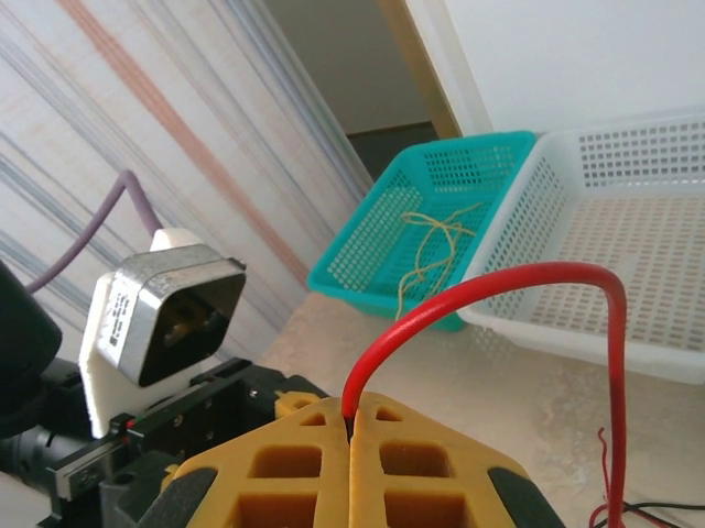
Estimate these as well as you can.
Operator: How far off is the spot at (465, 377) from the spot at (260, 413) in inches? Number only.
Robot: 16.0
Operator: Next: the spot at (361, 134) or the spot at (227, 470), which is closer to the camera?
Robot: spot at (227, 470)
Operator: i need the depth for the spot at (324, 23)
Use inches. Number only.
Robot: 104.1
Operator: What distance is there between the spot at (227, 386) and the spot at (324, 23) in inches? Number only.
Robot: 113.6
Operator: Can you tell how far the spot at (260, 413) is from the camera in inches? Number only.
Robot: 7.6
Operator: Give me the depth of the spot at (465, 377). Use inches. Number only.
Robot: 21.4
